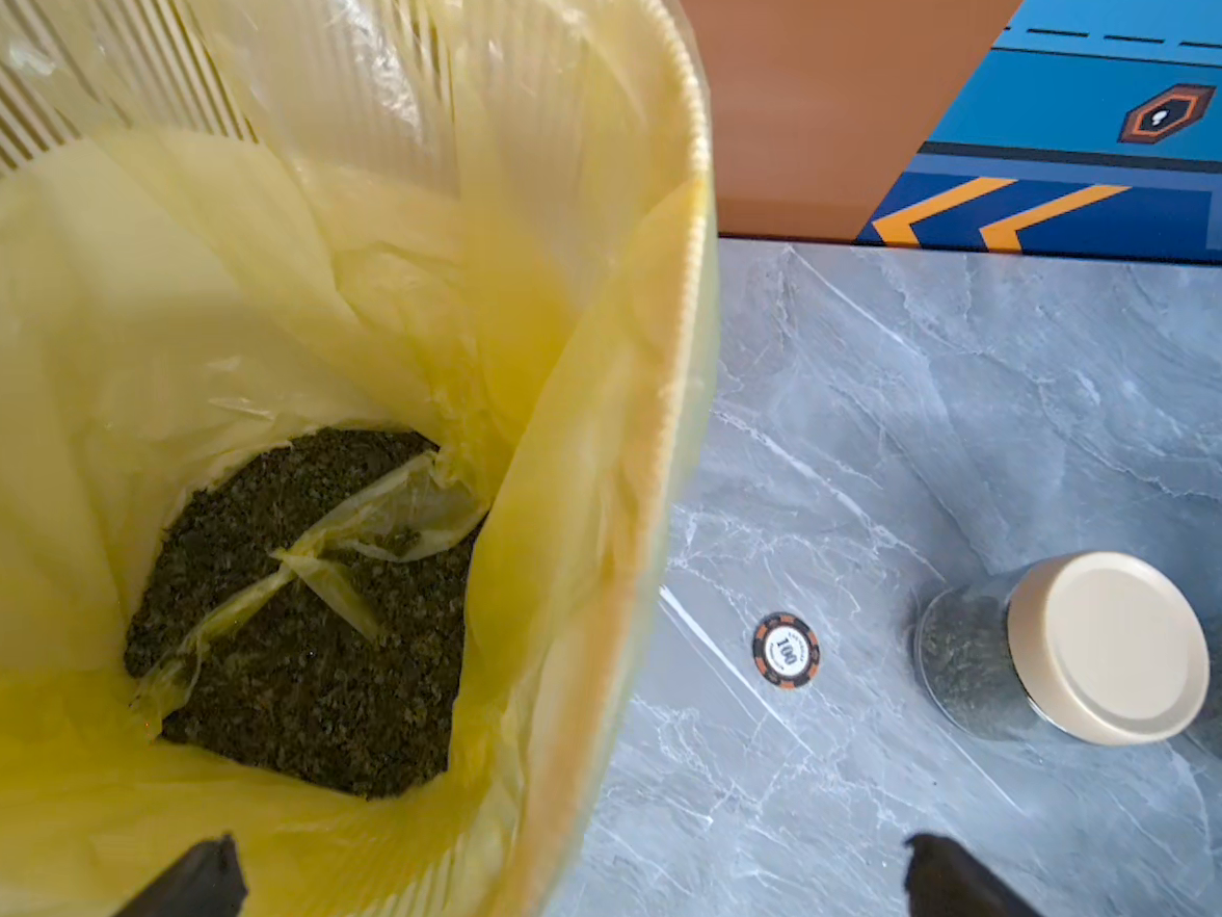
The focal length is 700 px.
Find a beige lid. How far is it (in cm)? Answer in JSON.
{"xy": [1110, 651], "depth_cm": 31.8}
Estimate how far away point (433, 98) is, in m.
0.193
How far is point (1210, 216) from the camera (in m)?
0.506
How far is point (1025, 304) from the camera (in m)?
0.504
